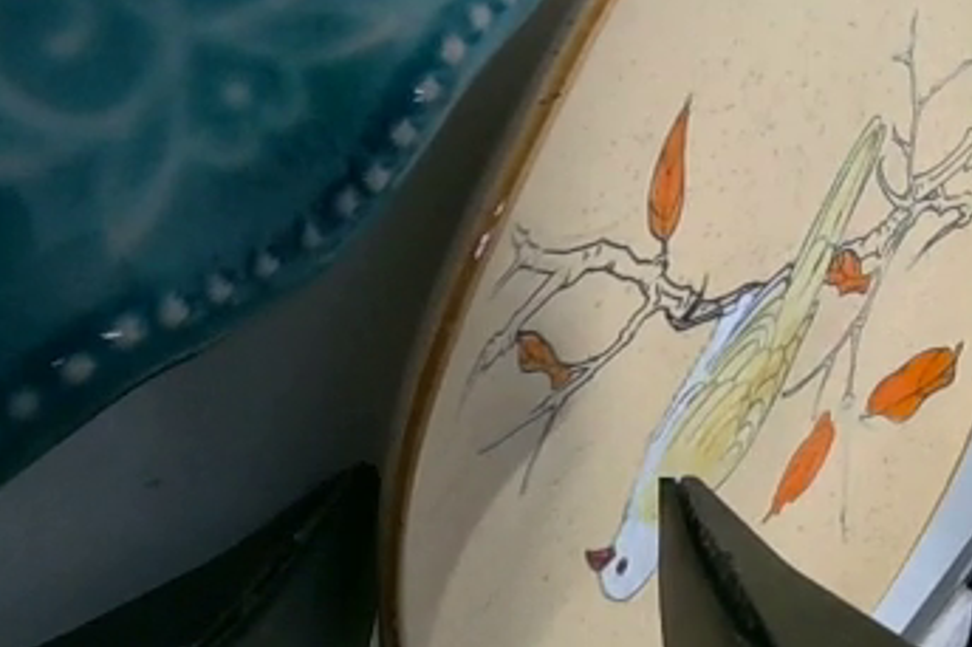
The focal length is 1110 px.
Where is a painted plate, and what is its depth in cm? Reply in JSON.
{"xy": [744, 269], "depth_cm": 19.5}
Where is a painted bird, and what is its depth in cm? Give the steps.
Pixel: (724, 396)
Edges: (610, 593), (883, 128)
Size in the image = √((883 − 610)² + (593 − 128)²) = 539 px
Physical size ≈ 10.4 cm
Depth = focal length × physical size ÷ size in the image = 1110 × 10.4 ÷ 539 = 21.4 cm
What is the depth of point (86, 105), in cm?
8.5
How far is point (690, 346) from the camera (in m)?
0.19
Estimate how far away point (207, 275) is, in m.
0.09
